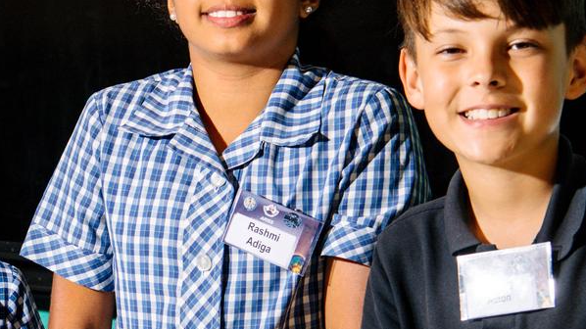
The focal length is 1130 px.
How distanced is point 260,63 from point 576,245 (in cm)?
51

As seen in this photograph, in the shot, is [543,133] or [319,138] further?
[319,138]

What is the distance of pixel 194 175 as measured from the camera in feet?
4.89

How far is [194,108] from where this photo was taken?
152cm

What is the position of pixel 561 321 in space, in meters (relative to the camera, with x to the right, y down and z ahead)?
(0.27, 0.16, 1.19)

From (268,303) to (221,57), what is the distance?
0.33 metres

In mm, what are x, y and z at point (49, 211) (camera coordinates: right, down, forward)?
(-346, 66, 1582)

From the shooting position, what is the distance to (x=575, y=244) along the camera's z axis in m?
1.21

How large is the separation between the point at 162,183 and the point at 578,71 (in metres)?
0.55

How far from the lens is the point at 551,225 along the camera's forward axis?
4.01 feet

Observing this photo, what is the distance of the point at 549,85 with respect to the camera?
4.04 ft

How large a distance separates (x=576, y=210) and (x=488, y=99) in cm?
15

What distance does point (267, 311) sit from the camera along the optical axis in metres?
1.44

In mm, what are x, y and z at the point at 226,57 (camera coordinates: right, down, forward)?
(-87, -141, 1494)

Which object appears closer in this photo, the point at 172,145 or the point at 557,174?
the point at 557,174

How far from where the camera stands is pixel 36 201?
2.36 metres

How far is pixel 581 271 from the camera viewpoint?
120 centimetres

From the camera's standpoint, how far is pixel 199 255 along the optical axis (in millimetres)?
1459

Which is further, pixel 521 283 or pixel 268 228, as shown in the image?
pixel 268 228

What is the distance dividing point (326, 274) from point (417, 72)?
30 centimetres

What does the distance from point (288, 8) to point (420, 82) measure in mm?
274
